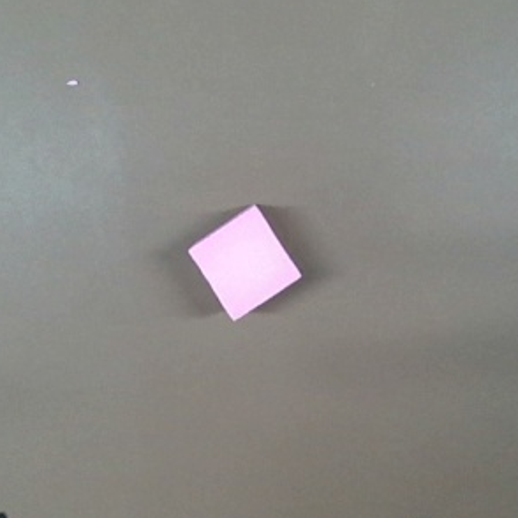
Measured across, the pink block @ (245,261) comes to 60 millimeters.
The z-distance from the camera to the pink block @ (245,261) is 494 millimeters.
